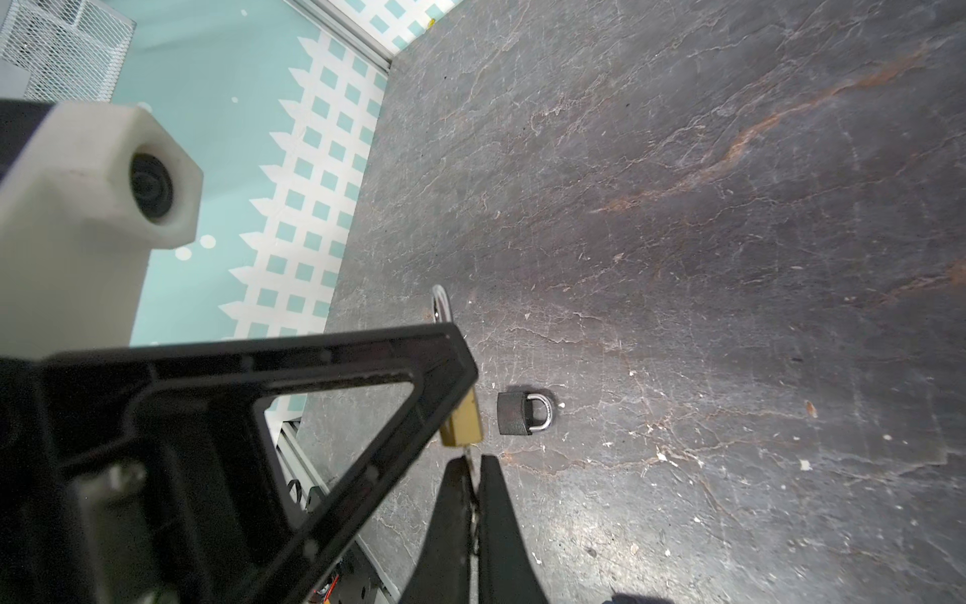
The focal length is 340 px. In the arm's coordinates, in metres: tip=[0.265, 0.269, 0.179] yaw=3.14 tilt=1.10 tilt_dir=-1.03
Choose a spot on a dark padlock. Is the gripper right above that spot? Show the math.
Dark padlock: pixel (514, 411)
Going straight down, the gripper lands at: (471, 482)
Offset right in the image ≈ -0.103 m (measured parallel to the ground, though from here the point appears right of the landing spot)
Offset up in the image ≈ 0.030 m
Image right, in the arm's axes = (cos(yaw), sin(yaw)) = (cos(3.14), sin(3.14)) = (-1.000, 0.002)
Image up, in the arm's axes = (-sin(yaw), cos(yaw)) = (-0.002, -1.000)
Move = offset right · image right + offset up · image up = -0.103 · (-1.000, 0.002) + 0.030 · (-0.002, -1.000) = (0.103, -0.030) m
Target = tip + move = (0.265, 0.269) + (0.103, -0.030) = (0.368, 0.239) m
Length of the move = √(0.103² + (-0.030)²) = 0.107 m
Lined up (within 0.02 m)? 0.107 ≥ 0.02, so no
